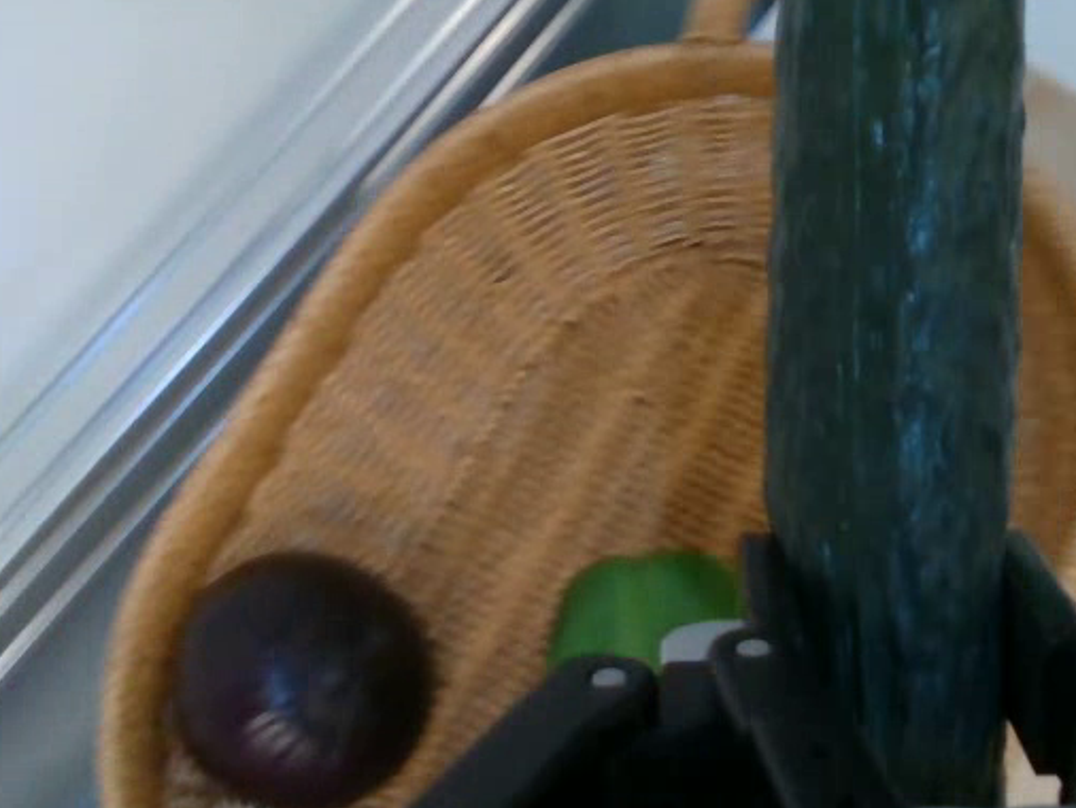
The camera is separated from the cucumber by 6.2 in.
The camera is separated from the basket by 19.3 in.
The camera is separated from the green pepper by 15.1 in.
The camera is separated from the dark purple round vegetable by 15.1 in.
